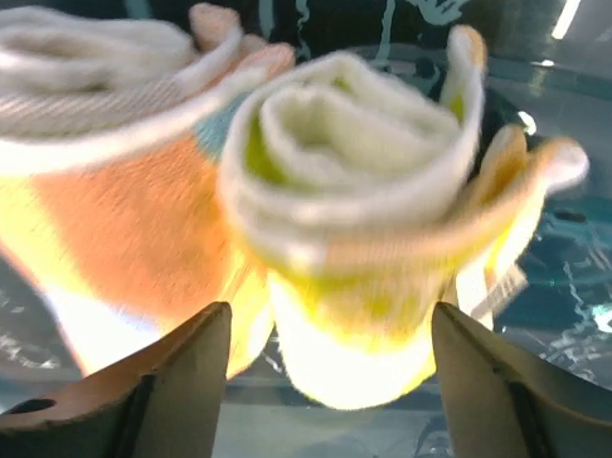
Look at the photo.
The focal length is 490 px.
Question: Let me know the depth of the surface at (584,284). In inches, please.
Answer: 8.6 in

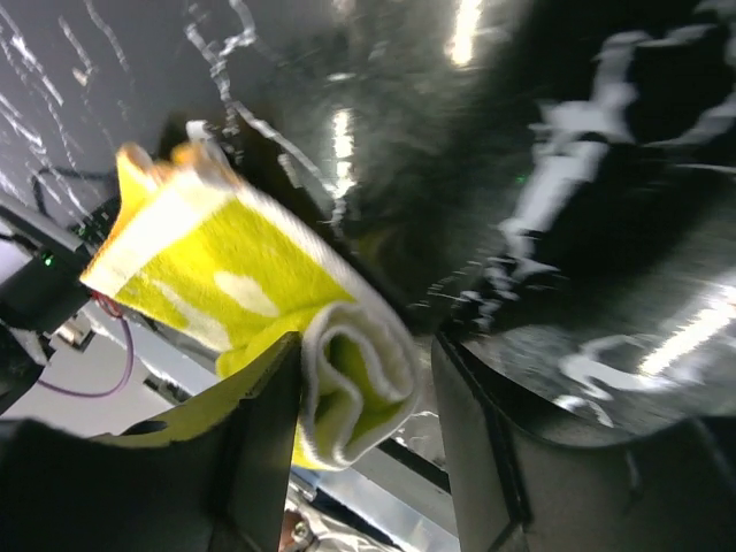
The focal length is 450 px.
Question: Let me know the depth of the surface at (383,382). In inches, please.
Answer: 6.1 in

